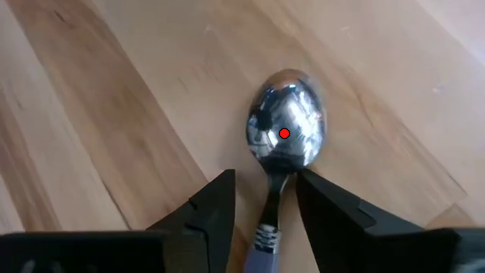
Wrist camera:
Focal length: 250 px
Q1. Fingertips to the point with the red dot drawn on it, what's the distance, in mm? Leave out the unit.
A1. 23

